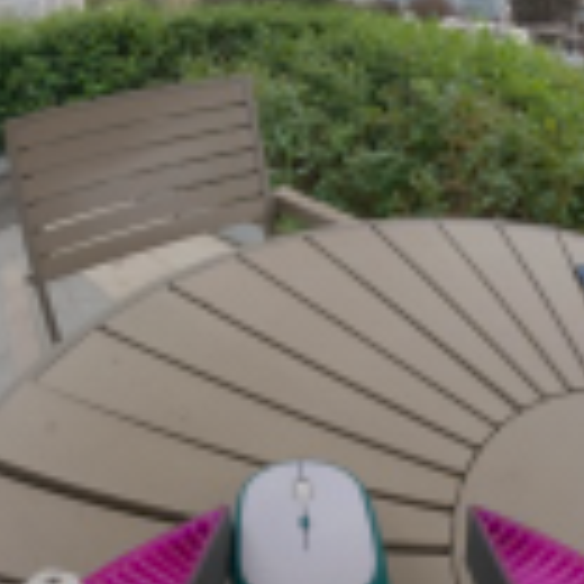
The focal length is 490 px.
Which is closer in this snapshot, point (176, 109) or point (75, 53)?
point (176, 109)

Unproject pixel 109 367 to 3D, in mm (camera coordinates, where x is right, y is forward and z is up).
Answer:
(-120, 302, -47)

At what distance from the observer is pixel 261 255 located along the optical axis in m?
0.432

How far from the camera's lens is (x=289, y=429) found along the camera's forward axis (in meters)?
0.257

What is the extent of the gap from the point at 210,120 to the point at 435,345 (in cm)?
67.9

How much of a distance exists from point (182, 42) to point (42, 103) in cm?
105.4

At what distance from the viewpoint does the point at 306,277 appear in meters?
0.395

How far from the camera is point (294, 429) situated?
257 mm

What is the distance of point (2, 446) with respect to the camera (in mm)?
238

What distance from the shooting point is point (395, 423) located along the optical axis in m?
0.258

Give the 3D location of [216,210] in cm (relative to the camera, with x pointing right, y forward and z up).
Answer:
(-13.8, 87.0, 14.7)

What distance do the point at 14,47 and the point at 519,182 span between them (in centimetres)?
272.8

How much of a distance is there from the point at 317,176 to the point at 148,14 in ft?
6.016

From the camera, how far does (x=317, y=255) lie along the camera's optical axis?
0.429 metres

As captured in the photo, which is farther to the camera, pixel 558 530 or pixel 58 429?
pixel 58 429

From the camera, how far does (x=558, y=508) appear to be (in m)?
0.200

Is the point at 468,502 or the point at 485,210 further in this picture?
the point at 485,210

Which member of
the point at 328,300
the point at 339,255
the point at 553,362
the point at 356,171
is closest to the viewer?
the point at 553,362

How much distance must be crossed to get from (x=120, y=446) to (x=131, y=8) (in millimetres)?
3327

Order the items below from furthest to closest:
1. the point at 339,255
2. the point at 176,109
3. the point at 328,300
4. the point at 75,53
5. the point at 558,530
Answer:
1. the point at 75,53
2. the point at 176,109
3. the point at 339,255
4. the point at 328,300
5. the point at 558,530

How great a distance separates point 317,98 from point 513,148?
105.9cm

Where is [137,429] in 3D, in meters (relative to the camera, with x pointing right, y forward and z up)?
(-0.087, 0.257, -0.074)

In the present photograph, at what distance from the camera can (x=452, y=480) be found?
22.2 centimetres
